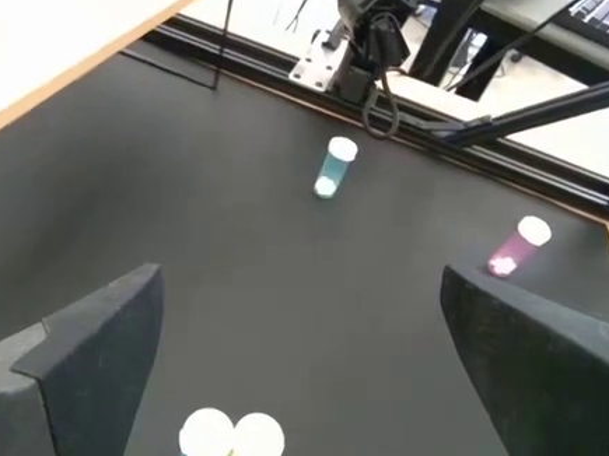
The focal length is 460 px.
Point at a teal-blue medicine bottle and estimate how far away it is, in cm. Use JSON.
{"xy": [343, 147], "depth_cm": 43.9}
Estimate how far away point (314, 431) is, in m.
0.307
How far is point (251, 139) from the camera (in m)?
0.516
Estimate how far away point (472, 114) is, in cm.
66.0
